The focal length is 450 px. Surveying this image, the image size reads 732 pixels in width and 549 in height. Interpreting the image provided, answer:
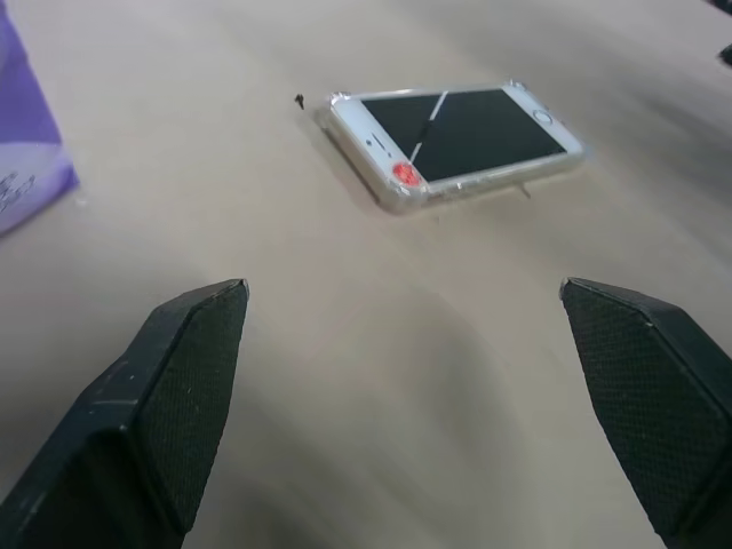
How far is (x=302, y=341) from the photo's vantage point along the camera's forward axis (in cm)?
11.6

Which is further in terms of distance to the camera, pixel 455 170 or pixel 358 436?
pixel 455 170

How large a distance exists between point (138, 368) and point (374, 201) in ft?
0.360

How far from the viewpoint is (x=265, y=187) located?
0.493ft

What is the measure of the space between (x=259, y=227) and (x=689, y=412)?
114mm

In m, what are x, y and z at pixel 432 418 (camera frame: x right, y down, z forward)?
(0.017, 0.036, 0.113)

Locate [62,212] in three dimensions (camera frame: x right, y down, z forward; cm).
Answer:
(-8.3, -1.8, 12.2)

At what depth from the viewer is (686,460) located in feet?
0.203

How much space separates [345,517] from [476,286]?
82 mm

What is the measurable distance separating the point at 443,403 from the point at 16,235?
11.8 centimetres

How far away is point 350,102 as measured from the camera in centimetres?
18.3

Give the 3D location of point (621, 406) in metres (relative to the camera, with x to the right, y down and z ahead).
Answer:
(0.044, 0.023, 0.077)

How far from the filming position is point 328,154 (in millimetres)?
167

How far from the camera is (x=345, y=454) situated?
0.330ft

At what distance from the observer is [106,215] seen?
125 millimetres

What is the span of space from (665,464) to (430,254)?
9.5 centimetres

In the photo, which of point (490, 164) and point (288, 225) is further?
point (490, 164)

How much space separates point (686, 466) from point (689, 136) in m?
0.262

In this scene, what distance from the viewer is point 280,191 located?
0.494 ft

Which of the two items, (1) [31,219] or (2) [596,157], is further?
(2) [596,157]

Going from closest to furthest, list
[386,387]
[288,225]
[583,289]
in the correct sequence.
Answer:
[583,289], [386,387], [288,225]

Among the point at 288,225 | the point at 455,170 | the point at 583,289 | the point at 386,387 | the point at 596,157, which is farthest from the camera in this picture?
the point at 596,157

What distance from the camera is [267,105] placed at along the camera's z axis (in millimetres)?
175
